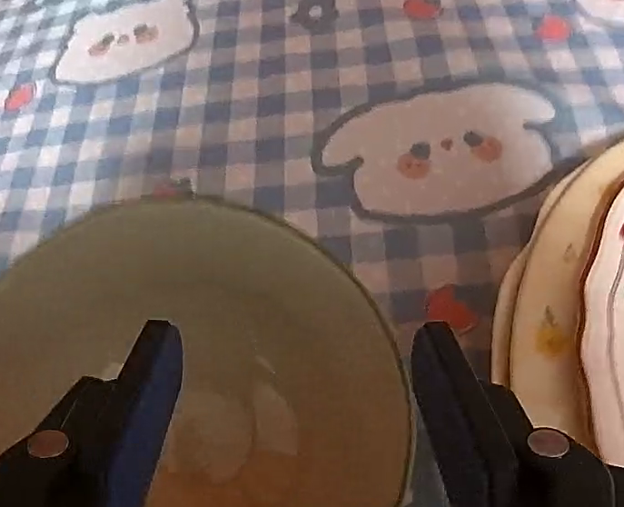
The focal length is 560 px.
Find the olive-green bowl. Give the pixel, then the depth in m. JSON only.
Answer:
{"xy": [206, 342], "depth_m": 0.166}

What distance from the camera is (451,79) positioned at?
10.92 inches

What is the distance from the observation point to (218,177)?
0.27 m

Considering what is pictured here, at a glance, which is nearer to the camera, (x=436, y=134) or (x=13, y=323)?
(x=13, y=323)

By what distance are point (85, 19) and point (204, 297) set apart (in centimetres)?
29.3

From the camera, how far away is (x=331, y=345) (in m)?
0.15

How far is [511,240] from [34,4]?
1.277ft

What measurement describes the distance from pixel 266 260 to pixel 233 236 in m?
0.01

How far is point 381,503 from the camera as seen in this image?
128 mm

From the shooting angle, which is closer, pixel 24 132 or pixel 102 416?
pixel 102 416

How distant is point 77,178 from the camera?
0.29 m

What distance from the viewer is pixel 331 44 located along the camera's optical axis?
0.30m

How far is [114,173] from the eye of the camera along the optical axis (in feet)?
0.93

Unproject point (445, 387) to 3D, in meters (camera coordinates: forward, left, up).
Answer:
(0.101, -0.025, -0.025)

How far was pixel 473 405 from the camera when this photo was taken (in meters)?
0.09

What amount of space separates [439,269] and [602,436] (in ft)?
0.34

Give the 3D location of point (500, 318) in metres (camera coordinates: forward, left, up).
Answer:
(0.184, -0.065, -0.023)

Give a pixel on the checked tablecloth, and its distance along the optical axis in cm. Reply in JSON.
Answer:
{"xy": [391, 27], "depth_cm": 30.0}

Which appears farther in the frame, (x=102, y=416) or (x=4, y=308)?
(x=4, y=308)
